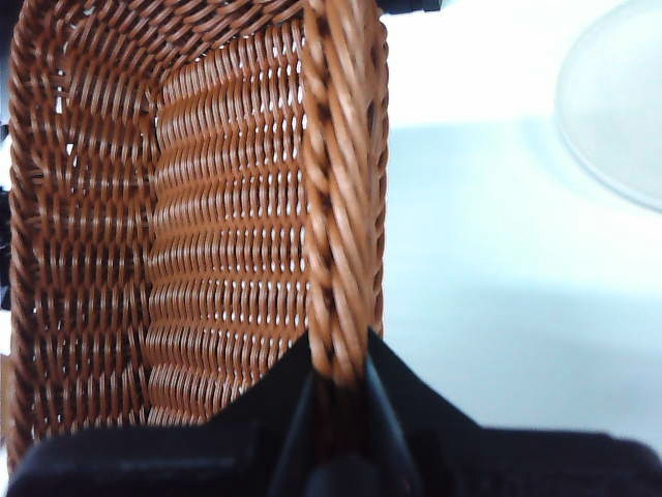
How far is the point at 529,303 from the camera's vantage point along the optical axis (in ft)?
1.057

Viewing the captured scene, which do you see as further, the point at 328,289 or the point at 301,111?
the point at 301,111

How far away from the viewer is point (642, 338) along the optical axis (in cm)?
29.1

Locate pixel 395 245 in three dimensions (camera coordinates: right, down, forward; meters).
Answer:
(0.045, -0.001, 0.374)

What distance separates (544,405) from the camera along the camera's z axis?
29.2 centimetres

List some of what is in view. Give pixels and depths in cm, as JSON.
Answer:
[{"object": "reddish-brown wicker basket", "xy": [208, 207], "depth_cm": 22.5}]

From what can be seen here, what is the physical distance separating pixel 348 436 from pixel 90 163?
0.201 meters

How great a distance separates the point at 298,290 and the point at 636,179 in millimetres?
267

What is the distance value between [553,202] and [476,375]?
5.58 inches

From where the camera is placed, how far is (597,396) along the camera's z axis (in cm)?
28.5

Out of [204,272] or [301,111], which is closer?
[301,111]

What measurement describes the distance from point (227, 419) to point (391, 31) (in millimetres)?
481

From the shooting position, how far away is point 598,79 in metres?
0.369

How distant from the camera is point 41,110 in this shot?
22.2 centimetres

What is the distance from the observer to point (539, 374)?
11.84 inches

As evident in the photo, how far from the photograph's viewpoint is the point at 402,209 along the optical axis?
1.271ft

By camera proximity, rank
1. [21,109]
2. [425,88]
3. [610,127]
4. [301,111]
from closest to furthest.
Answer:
[301,111], [21,109], [610,127], [425,88]

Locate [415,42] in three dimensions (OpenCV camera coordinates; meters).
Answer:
(0.076, -0.204, 0.468)
